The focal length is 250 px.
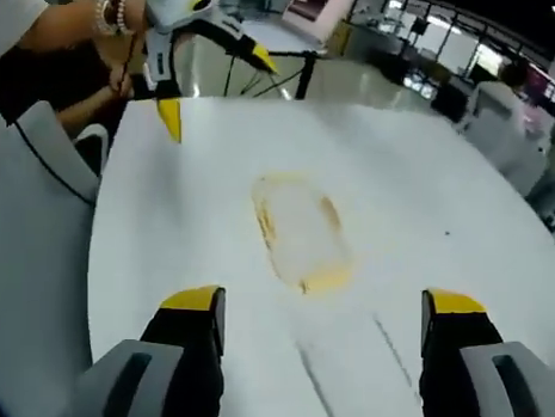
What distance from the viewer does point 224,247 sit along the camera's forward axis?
31.7 cm

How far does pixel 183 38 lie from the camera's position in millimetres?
244

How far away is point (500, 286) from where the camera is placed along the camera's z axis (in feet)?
1.103

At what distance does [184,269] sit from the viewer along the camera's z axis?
0.285m

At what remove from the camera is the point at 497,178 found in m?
0.660

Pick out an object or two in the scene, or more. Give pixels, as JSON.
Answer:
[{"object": "grey chair", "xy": [8, 226]}]

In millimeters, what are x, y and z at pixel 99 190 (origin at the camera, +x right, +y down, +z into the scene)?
(-283, -18, 326)

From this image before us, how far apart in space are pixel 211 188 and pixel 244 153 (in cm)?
10.5

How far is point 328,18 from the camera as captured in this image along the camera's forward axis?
0.527 meters

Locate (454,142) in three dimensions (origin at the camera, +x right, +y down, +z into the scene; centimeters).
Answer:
(65.9, -23.6, 75.5)

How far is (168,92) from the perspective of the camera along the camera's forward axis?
0.235 metres

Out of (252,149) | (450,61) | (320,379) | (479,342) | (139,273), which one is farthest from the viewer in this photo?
(450,61)

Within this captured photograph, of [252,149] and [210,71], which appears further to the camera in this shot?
[210,71]

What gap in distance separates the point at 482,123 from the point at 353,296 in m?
1.258

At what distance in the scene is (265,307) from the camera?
27.6cm

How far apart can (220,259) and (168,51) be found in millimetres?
251

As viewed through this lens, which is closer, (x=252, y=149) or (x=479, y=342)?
(x=479, y=342)

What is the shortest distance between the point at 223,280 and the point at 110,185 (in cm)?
23.6
